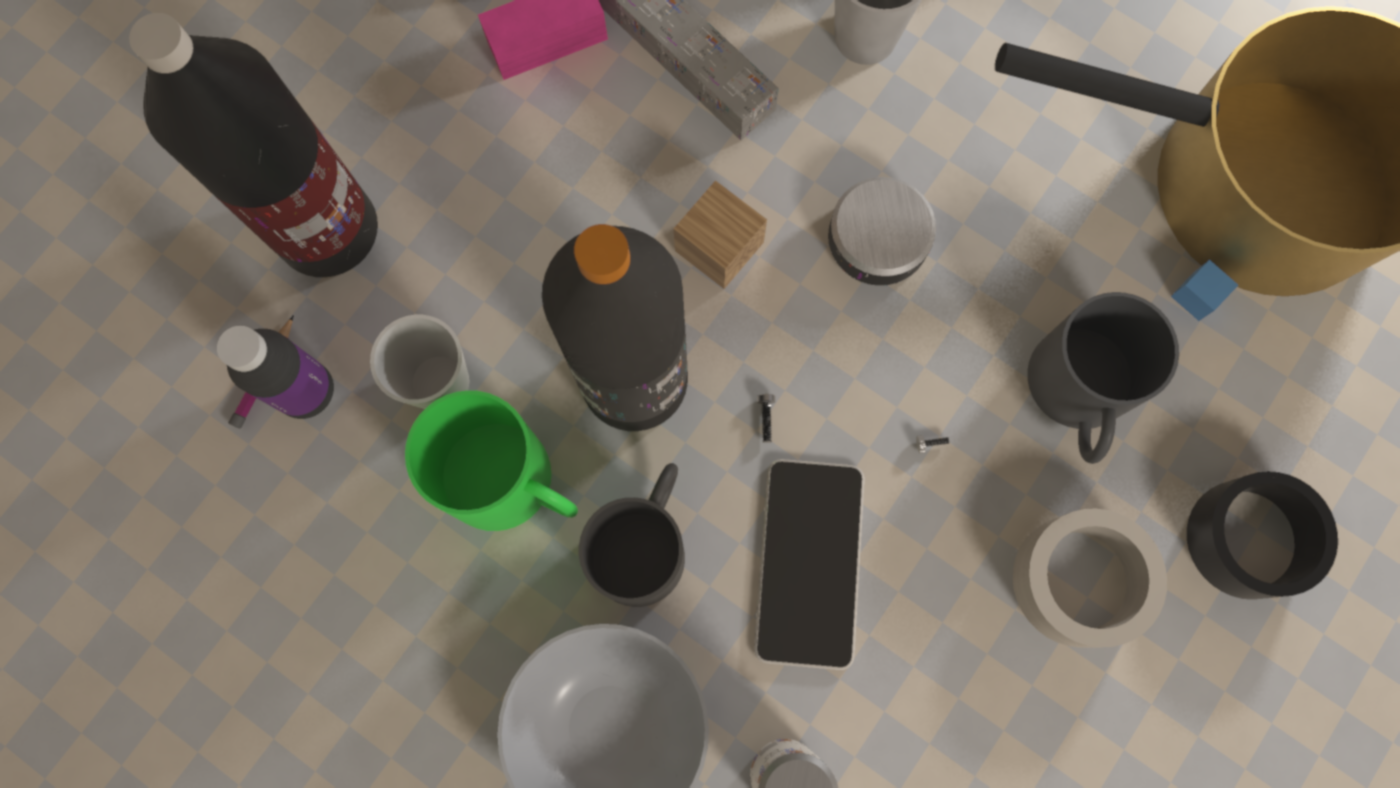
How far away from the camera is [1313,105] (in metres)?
0.99

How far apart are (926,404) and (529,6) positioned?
468 mm

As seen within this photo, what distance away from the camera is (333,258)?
0.93m

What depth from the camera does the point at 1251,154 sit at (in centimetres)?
98.3

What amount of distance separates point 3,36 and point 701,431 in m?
0.71

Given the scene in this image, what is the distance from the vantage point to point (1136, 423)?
0.94 metres

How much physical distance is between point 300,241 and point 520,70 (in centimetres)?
25.0

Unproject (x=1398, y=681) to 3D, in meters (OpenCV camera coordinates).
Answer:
(0.538, 0.221, 0.892)

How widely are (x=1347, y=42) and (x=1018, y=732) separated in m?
0.61

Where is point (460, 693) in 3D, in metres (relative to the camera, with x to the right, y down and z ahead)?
(-0.185, 0.231, 0.893)

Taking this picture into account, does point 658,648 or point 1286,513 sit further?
point 1286,513

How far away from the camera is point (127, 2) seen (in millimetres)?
1022

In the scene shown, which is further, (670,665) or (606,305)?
(670,665)

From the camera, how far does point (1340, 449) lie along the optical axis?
93.2 centimetres

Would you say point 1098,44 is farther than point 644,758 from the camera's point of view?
Yes

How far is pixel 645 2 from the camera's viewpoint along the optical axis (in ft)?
3.21

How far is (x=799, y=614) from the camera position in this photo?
897 millimetres

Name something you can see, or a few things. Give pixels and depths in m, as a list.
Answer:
- bottle [276, 371]: 0.840 m
- bolt [930, 443]: 0.924 m
